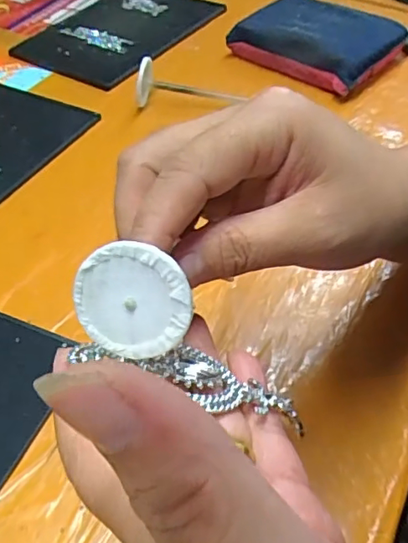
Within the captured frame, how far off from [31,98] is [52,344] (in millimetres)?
286

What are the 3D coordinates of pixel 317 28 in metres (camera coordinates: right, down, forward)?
(0.104, -0.224, 0.508)

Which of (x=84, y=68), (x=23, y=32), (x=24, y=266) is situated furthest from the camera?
(x=23, y=32)

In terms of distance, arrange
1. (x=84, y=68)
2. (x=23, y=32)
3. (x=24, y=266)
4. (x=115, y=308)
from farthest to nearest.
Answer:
(x=23, y=32) > (x=84, y=68) > (x=24, y=266) > (x=115, y=308)

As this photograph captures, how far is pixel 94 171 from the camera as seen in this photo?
16.18 inches

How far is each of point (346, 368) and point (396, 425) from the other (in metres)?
0.04

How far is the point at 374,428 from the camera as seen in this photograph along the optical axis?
0.925ft

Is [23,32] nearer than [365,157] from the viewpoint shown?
No

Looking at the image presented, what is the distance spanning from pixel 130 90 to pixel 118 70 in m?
0.06

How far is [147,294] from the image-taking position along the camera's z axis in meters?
0.15

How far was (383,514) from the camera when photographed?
9.88 inches

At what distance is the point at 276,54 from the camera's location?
0.50m

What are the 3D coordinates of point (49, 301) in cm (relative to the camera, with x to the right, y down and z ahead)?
(-9.8, 1.9, 33.4)

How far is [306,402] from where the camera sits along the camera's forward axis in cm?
29.2

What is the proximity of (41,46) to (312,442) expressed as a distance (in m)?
0.48

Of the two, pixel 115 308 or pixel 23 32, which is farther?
pixel 23 32

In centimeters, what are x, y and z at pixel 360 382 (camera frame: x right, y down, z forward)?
(8.5, 6.1, 30.2)

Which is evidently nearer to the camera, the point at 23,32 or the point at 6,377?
the point at 6,377

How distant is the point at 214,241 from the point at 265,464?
0.07 meters

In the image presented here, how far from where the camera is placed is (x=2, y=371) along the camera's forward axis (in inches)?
11.53

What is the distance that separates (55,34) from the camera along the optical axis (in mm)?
564

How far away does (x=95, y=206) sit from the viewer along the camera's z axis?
39.2 centimetres

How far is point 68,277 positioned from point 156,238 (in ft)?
0.64
